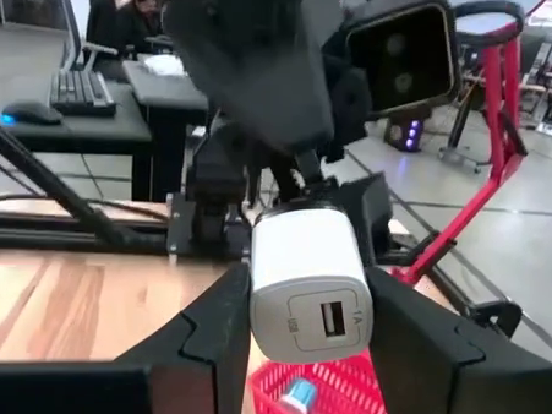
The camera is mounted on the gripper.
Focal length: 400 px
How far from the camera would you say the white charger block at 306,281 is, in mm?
86 mm
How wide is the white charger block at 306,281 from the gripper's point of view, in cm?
2.5 cm
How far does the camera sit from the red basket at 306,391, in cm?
37.7 cm
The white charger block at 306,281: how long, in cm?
3.8 cm
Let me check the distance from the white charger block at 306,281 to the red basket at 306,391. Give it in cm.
33.1 cm
